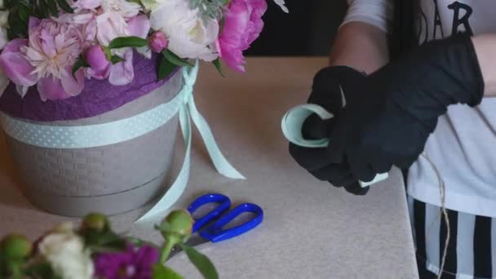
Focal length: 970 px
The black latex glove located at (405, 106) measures 8.6 centimetres across.
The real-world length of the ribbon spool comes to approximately 12.8 centimetres.
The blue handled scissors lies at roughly 109.4 centimetres from the camera.
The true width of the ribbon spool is 4.9 centimetres.
